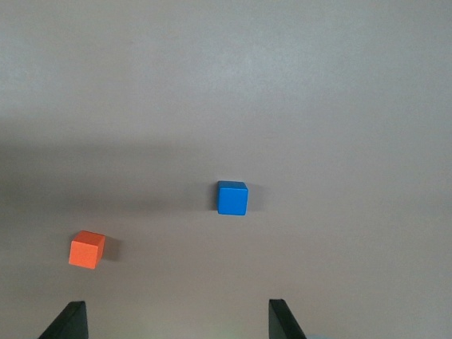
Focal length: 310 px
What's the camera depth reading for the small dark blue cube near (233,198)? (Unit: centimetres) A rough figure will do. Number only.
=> 53
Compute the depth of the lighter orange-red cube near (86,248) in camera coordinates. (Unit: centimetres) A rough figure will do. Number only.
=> 57
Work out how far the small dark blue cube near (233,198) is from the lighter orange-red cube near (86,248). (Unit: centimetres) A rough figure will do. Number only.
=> 28
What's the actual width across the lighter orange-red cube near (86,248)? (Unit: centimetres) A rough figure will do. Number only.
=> 6
